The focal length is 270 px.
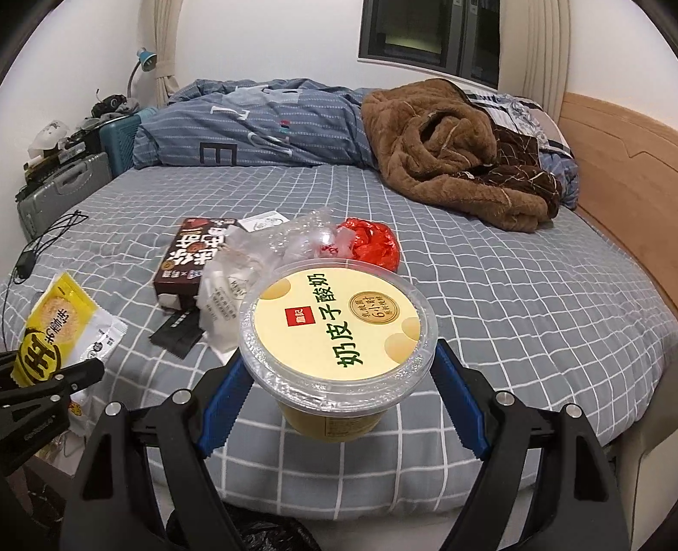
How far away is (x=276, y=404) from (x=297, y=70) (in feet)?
4.31

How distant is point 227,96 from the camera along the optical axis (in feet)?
2.77

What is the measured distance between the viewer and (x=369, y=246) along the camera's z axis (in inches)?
12.84

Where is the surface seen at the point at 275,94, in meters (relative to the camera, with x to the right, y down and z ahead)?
(-0.240, -0.675, 0.807)

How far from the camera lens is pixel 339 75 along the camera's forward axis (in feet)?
3.20

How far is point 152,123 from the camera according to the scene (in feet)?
2.41

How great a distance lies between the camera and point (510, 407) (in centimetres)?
5.9

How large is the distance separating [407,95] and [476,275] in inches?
29.88

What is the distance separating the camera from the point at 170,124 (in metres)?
0.73

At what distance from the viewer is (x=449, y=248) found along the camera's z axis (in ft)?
1.48

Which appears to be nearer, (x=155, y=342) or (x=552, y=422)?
(x=552, y=422)

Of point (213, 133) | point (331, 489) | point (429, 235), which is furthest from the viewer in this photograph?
point (213, 133)

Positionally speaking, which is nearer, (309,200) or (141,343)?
(141,343)

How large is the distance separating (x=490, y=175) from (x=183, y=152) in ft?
3.36

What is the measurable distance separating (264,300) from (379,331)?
2.03 inches

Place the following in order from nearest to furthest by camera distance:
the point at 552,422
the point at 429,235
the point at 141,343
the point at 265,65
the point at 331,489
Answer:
the point at 552,422
the point at 331,489
the point at 141,343
the point at 429,235
the point at 265,65

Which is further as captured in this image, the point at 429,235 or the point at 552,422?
the point at 429,235

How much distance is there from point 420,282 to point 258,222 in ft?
0.85

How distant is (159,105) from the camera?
2.979 ft

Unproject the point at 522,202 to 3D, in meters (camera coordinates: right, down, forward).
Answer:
(0.447, -0.180, 0.517)

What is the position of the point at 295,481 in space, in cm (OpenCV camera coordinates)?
(-3.7, 16.7, 16.6)

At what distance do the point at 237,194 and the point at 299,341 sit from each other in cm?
60.0

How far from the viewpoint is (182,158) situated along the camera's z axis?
2.616 ft
